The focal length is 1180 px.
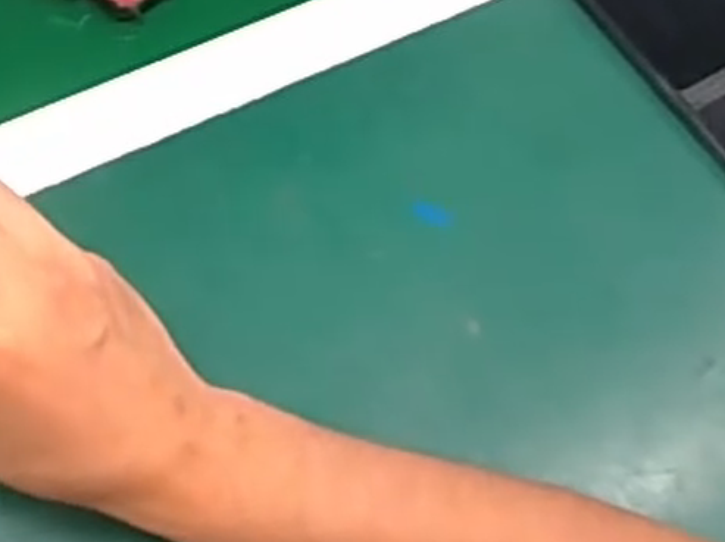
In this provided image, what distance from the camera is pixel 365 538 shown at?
38.9 cm

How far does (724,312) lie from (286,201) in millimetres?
190

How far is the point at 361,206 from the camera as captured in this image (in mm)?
518

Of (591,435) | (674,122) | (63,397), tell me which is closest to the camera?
(63,397)

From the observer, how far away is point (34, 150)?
1.678 feet

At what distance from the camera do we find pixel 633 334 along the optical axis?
0.503m

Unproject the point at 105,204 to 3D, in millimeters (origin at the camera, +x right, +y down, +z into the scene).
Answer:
(-112, -29, 504)

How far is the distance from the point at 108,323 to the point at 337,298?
143 millimetres

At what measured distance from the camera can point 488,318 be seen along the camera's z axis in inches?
19.71

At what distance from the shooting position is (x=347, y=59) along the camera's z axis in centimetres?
55.3

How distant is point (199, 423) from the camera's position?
0.392 metres

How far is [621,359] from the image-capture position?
498 millimetres

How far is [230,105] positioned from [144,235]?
0.077 metres

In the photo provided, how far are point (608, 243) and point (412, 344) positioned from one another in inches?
3.78

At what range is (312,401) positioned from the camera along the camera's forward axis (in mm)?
486

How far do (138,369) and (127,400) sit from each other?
0.012 metres

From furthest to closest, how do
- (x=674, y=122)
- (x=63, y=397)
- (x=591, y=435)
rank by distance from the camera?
(x=674, y=122), (x=591, y=435), (x=63, y=397)

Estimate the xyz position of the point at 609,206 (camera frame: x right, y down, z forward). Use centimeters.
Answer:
(10.6, -2.8, 52.2)

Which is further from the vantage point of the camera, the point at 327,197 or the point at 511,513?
the point at 327,197

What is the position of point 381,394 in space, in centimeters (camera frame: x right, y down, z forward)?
(0.7, 5.1, 49.0)

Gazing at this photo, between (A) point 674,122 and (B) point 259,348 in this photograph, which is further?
(A) point 674,122

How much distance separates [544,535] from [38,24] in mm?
339
